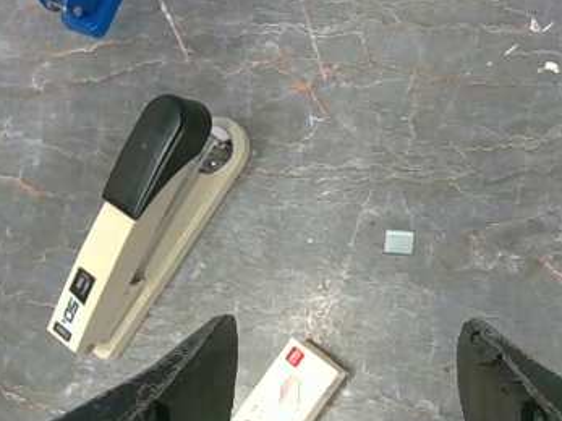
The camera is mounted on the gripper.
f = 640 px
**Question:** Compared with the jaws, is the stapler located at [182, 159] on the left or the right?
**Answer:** left

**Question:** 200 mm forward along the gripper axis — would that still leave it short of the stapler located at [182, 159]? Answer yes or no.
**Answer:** no

